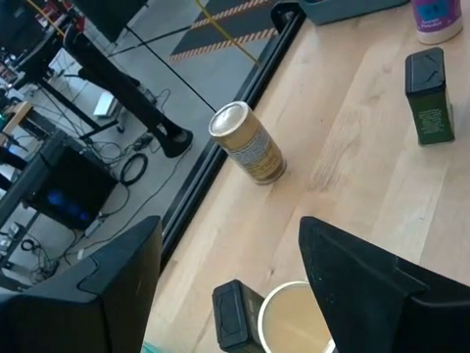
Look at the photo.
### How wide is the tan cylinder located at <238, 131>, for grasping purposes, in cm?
About 5.7 cm.

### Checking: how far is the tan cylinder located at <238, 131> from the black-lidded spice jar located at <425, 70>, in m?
About 0.192 m.

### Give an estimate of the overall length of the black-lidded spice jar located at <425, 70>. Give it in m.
About 0.094 m.

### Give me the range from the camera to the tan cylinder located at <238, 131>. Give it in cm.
About 37.7 cm.

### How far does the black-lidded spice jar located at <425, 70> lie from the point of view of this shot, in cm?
About 29.8 cm.

